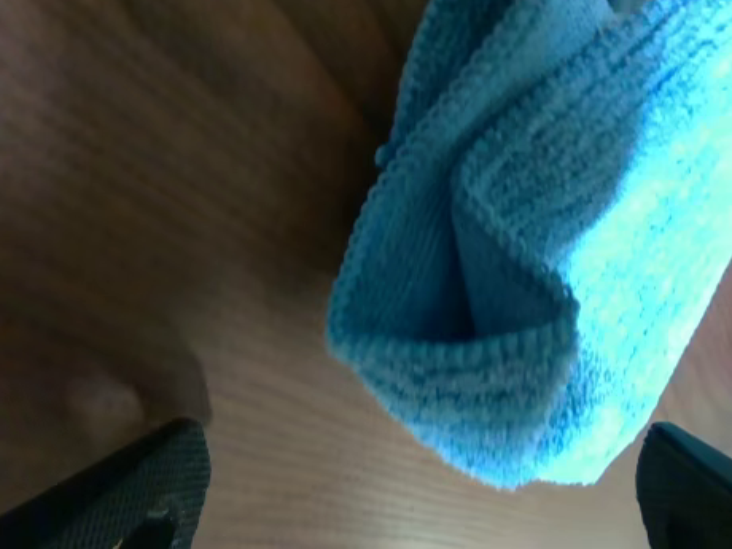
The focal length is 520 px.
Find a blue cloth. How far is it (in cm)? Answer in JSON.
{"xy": [546, 237], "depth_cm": 10.1}
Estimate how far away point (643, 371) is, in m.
0.165
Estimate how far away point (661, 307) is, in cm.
16.1
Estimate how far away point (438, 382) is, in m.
0.091
